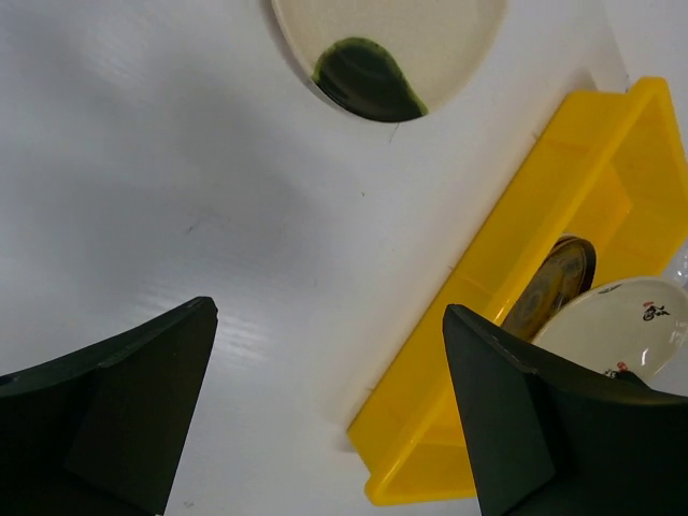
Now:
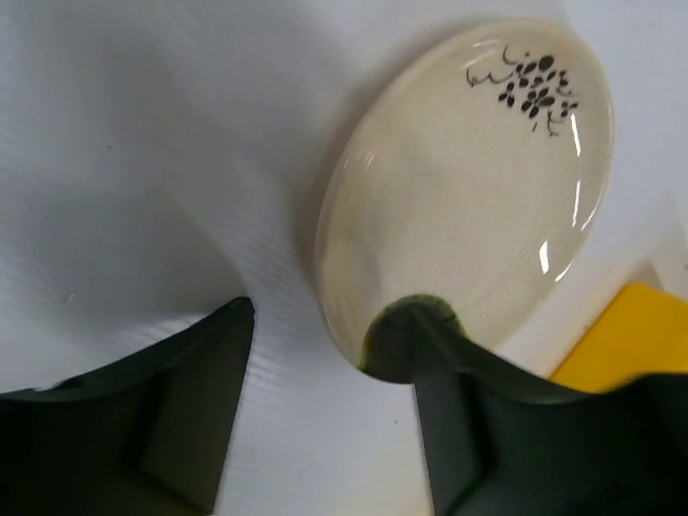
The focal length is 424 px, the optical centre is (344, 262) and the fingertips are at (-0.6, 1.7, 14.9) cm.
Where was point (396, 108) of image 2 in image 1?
out of view
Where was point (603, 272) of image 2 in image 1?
[542, 70]
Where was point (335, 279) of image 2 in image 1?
out of view
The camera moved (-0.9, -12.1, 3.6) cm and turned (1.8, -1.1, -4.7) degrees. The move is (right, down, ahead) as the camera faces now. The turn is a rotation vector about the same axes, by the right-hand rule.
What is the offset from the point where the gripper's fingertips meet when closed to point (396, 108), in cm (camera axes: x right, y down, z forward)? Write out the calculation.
In image 1: out of view, so can't triangulate
Estimated depth ≈ 13.3 cm
Right of the camera = (x - centre x) * depth / focal length = (396 - 344) * 13.3 / 424 = 1.6 cm
Down from the camera = (y - centre y) * depth / focal length = (108 - 262) * 13.3 / 424 = -4.8 cm
Offset = (right, down, depth) - fingertips = (1.6, -4.8, 13.3) - (-0.6, 1.7, 14.9) = (2.2, -6.5, -1.6) cm
Would the fingertips close on that exact spot? no
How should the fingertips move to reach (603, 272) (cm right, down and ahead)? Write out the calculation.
In image 1: (542, 70)
Lens distortion: small
Without the rotation = (542, 70) rotated by (-1.8, 1.1, 4.7) degrees = (564, 101)
Disparity in y = 101 - 272 = -171 px
Pixels from centre = 101 - 262 = -161 px
Depth = (focal length * move down - pixels from centre * move ahead) / disparity = (424 * (-12.1) - (-161) * 3.6) / (-171) = (-5130.4 - (-579.6)) / (-171) = -4550.8 / (-171) = 26.6 cm
Right of the camera ≈ 16.5 cm
Down from the camera ≈ 0.7 cm
Offset = (right, down, depth) - fingertips = (16.5, 0.7, 26.6) - (-0.6, 1.7, 14.9) = (17.1, -1.0, 11.7) cm
Would the fingertips close on that exact spot? no
